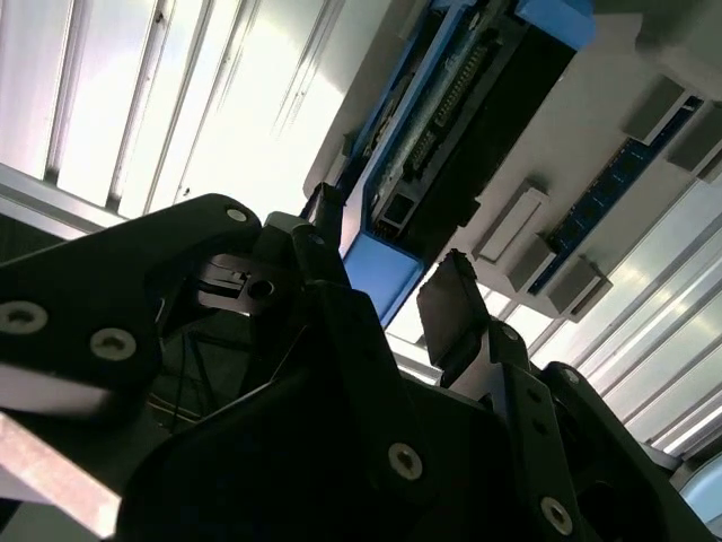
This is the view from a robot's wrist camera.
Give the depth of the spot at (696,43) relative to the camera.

11.1 centimetres

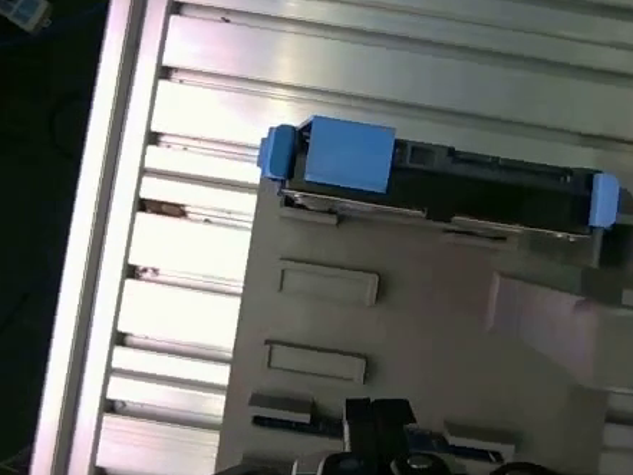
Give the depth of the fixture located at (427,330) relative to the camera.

32.7 centimetres

